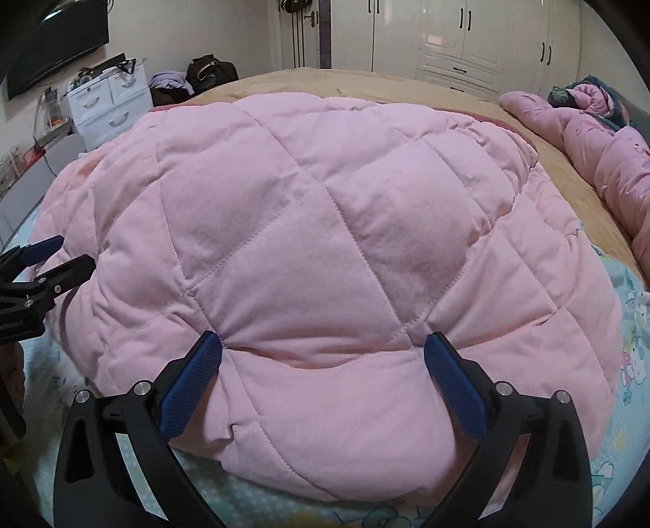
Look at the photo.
<question>Which object, the spot at pixel (318, 186) or the spot at pixel (241, 77), has more distance to the camera?</question>
<answer>the spot at pixel (241, 77)</answer>
<question>How much distance separates the camera from the spot at pixel (468, 104)? Write numbers in words.</question>
<answer>seventy-three centimetres</answer>
<question>How far from the camera would you say the spot at pixel (341, 348) is? Write numbers in words.</question>
<answer>ten centimetres</answer>
<question>If you measured straight from the spot at pixel (214, 372) to the spot at pixel (318, 186) with a ruler, what would you get? Write numbers in words.</question>
<answer>nine centimetres</answer>
<question>How far back from the lens is the spot at pixel (214, 372)? Write numbers in words.</question>
<answer>nine centimetres</answer>
<question>Need depth of the spot at pixel (415, 78) from the camera. Write numbers in words.</question>
<answer>one hundred sixty-five centimetres</answer>
<question>What's the spatial distance between the spot at pixel (415, 78) and the spot at pixel (468, 104)? Write numbers in words.</question>
<answer>one hundred thirty-nine centimetres</answer>
